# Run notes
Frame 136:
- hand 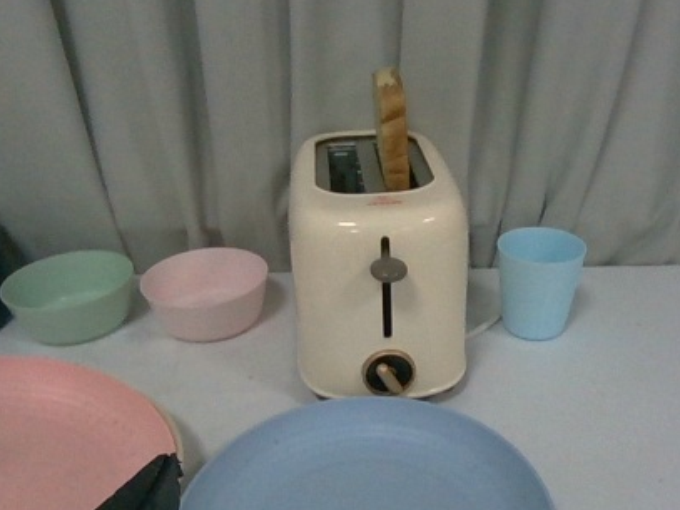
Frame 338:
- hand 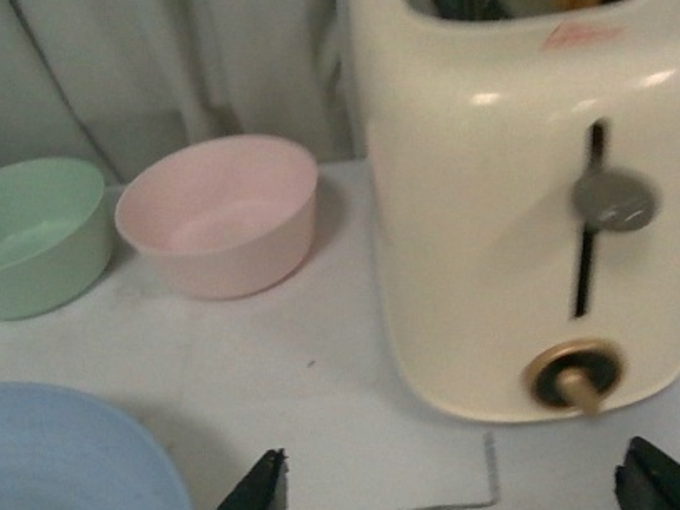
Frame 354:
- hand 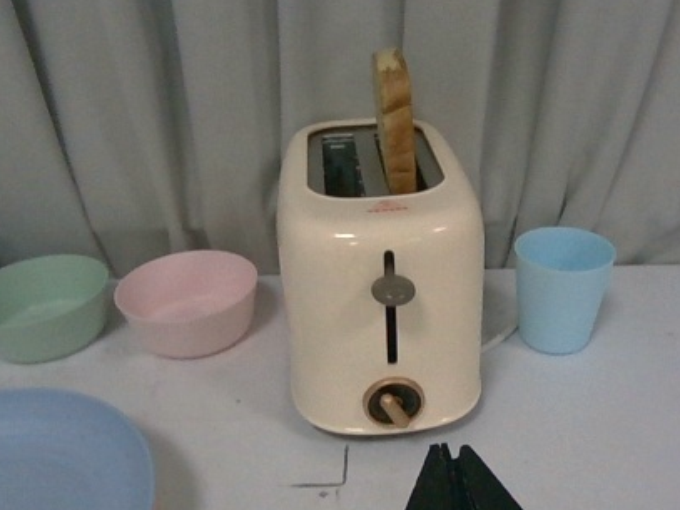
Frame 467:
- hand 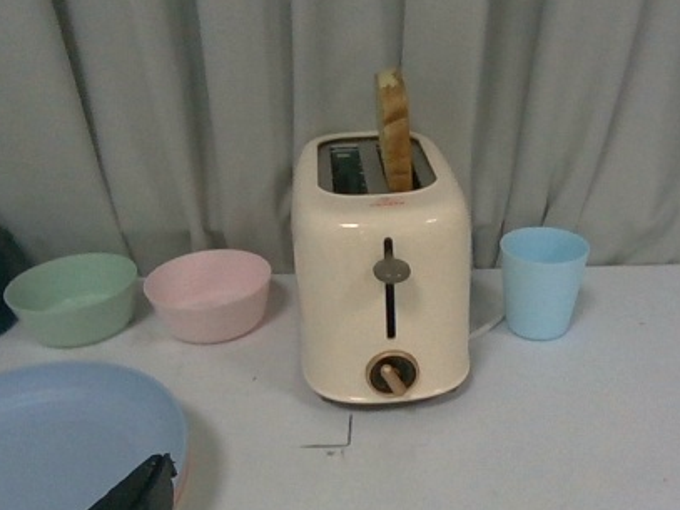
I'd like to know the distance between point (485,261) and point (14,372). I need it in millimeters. 467 mm
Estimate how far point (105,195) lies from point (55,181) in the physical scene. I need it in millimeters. 48 mm
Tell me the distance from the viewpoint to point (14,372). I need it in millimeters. 535 mm
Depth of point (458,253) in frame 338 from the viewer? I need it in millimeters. 226 mm
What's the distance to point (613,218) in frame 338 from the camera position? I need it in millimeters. 186 mm
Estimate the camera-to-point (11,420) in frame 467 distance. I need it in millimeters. 521 mm
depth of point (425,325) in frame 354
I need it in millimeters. 407 mm
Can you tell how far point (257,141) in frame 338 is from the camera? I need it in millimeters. 445 mm
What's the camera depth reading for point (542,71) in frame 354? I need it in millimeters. 553 mm
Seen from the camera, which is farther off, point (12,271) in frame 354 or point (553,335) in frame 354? point (12,271) in frame 354
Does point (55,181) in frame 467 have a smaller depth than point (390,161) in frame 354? no
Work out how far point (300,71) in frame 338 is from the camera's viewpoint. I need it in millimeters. 424 mm
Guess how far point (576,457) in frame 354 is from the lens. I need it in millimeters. 431 mm
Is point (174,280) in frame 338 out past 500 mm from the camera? no
